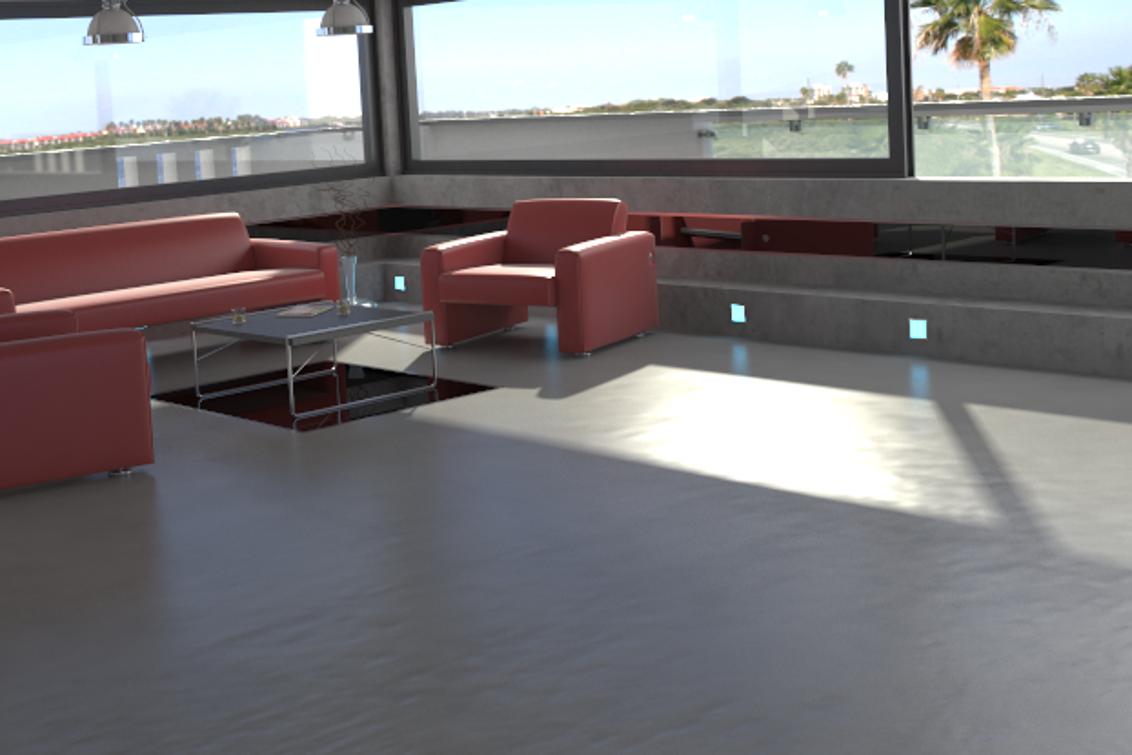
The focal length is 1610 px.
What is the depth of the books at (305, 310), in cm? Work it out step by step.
Edges: (276, 314), (334, 307)
True size ~ 34.1 cm
Size in the image = sqrt((334 - 276)**2 + (314 - 307)**2) = 58 px
Distance from the camera = focal length * true size / size in the image = 1610 * 34.1 / 58 = 946.6 cm
